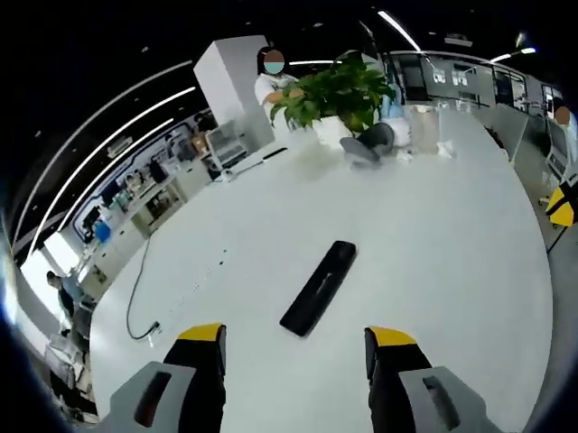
### Would a student be correct in claiming the camera is closer to the potted plant than to the black remote control?
1. yes
2. no
2. no

### Viewed upside down, would the black remote control look lower in the photo than the potted plant?
1. no
2. yes
1. no

### If the black remote control and the potted plant swapped places, would the black remote control look smaller to the camera afterward?
1. no
2. yes
2. yes

